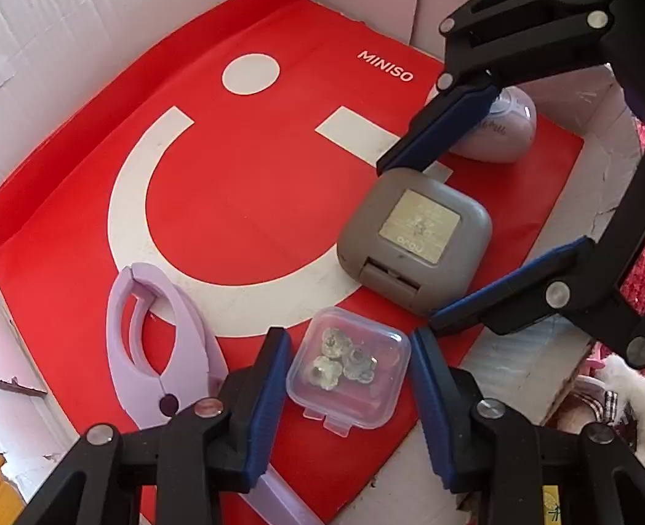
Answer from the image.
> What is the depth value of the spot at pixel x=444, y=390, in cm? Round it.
8cm.
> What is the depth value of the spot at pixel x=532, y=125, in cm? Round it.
13cm.
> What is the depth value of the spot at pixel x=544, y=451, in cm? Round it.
6cm.
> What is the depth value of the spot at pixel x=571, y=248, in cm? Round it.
8cm.
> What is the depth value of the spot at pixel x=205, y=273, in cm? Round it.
14cm.
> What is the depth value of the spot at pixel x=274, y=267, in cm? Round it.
14cm.
